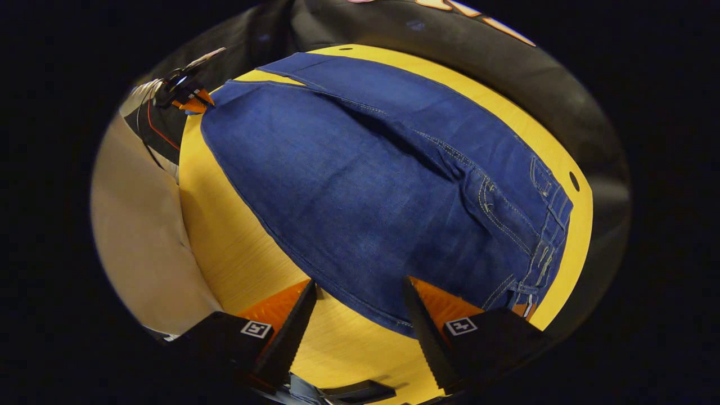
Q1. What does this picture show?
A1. A pair of dark blue jeans is laid out on a yellow table, seen through a round wide-angle view with black and orange gripper jaws in front.

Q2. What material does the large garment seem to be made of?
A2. Blue denim

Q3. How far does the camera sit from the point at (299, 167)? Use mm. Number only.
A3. 179

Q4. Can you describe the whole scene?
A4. Dark blue jeans lie across a yellow surface, with the waistband toward the right and the legs stretching to the upper left. Two black and orange gripper jaws with small square markers reach in from the bottom, and another black and orange device with wires is at the upper left. Dark material surrounds the far side of the table, and the edges of the image are black.

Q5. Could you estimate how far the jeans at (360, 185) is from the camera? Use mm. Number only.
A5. 171

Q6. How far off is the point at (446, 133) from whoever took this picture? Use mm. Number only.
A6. 186

